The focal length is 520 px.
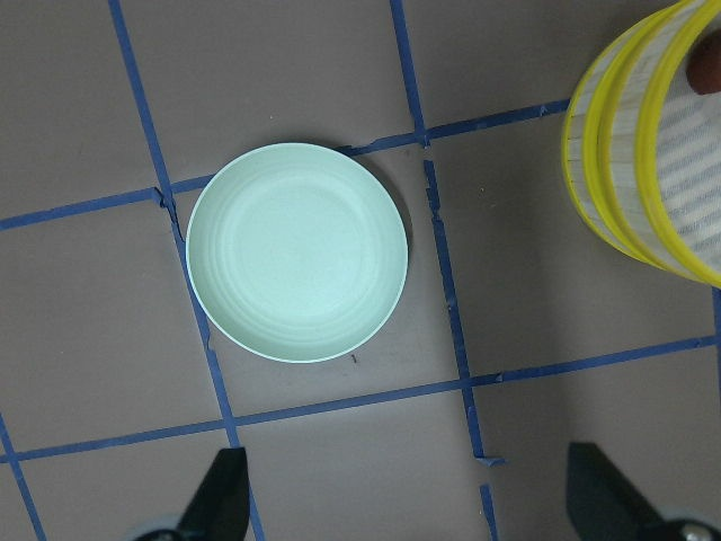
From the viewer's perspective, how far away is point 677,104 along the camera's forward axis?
0.38 metres

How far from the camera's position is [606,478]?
0.13 m

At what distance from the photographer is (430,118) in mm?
465

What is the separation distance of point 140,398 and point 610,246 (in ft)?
1.59

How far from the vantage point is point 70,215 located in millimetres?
499

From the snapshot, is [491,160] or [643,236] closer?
[643,236]

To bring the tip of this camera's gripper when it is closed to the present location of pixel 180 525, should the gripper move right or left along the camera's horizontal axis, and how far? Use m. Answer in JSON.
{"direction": "left", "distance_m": 0.052}

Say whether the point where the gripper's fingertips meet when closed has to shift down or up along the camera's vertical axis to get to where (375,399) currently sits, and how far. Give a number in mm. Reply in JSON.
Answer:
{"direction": "down", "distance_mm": 71}

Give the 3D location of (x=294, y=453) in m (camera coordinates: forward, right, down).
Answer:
(0.535, -0.073, 0.189)

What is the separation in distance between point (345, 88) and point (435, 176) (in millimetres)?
112

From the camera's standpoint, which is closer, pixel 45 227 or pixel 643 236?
pixel 643 236

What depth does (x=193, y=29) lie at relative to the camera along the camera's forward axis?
46.0cm

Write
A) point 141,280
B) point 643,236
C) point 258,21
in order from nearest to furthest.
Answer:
point 643,236 → point 258,21 → point 141,280

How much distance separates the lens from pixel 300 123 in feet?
1.55

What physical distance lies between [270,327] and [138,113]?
0.23 metres

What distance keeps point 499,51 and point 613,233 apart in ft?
0.60

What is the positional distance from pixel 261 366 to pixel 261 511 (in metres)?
0.16

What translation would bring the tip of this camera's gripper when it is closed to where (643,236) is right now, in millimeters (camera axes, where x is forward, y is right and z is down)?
(215, 189, -83)

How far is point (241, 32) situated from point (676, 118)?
0.36 meters

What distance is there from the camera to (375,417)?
52.4 cm

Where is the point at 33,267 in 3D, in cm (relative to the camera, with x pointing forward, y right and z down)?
(51.0, -32.6, -0.2)

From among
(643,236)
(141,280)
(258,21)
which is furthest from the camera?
(141,280)

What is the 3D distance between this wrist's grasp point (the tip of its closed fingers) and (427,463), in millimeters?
399

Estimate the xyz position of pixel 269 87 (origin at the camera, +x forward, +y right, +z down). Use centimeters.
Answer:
(46.7, -8.6, -16.3)

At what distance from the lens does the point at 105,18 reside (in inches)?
18.18

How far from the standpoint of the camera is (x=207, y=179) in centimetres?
48.7
